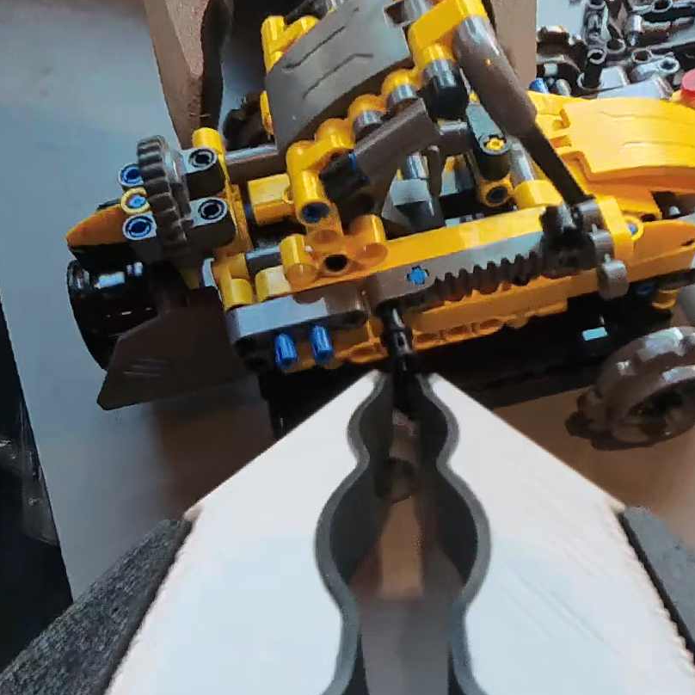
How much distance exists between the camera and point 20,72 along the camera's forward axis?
30.5cm

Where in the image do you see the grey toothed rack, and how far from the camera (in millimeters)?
(488, 273), 150 millimeters

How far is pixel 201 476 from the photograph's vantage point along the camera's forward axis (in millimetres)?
200

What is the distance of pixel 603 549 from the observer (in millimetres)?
84

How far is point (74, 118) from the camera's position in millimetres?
288

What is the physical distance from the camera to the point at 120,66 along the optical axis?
299 millimetres

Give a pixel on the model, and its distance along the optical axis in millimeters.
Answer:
[434,234], 153 millimeters

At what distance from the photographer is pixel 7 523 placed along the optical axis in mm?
314

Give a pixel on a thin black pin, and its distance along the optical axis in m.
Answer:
(396,341), 0.149 m
